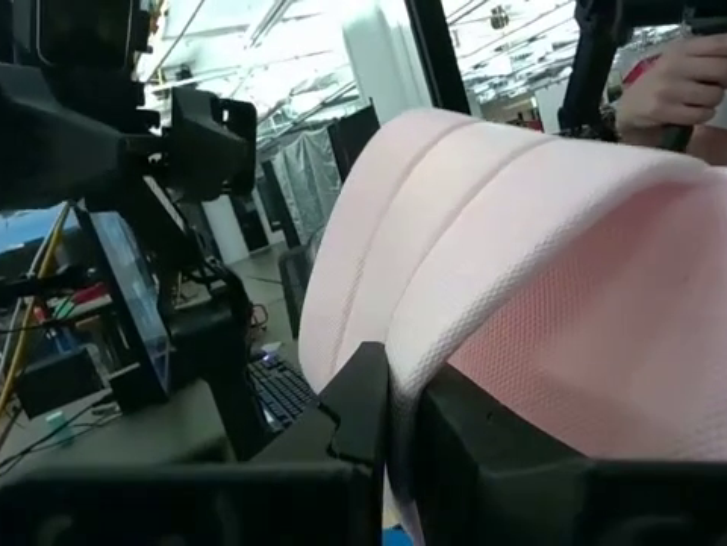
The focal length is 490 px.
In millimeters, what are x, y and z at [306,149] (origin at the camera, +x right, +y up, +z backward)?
(-477, 1025, -4073)

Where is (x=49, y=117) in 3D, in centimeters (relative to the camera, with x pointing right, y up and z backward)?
(-12.7, 6.2, -19.2)

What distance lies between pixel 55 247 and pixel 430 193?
3.563 feet

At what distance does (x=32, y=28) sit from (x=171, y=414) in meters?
0.849

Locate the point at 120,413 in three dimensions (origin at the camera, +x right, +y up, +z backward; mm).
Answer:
(-531, -305, -1042)

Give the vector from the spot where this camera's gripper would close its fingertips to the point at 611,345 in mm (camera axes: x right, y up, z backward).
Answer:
(62, 0, -28)

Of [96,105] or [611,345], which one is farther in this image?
[96,105]

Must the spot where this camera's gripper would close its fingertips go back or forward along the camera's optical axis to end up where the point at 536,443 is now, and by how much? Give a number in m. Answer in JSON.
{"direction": "back", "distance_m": 0.046}

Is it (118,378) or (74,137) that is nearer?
(74,137)

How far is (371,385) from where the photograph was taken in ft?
0.268

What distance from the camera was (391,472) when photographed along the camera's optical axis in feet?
0.293

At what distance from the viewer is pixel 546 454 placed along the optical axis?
61mm

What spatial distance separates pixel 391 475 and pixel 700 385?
0.299ft

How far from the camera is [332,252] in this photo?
0.463ft

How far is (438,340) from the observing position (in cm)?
9.0

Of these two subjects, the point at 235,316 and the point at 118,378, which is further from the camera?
the point at 118,378

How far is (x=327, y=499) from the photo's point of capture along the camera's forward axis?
1.38 inches

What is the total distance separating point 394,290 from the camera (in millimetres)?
118

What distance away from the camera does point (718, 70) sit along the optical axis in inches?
14.90

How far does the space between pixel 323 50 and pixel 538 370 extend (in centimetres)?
474.4

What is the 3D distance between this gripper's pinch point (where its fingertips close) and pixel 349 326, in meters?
0.021

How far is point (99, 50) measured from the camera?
0.802ft

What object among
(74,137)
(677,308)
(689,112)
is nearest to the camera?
(677,308)

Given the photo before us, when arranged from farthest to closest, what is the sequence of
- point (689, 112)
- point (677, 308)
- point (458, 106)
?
point (458, 106) → point (689, 112) → point (677, 308)

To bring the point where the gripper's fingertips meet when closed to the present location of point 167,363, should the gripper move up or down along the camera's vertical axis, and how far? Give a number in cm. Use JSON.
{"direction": "down", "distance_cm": 15.8}

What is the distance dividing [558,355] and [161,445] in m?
0.859

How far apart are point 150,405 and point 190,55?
14.801 ft
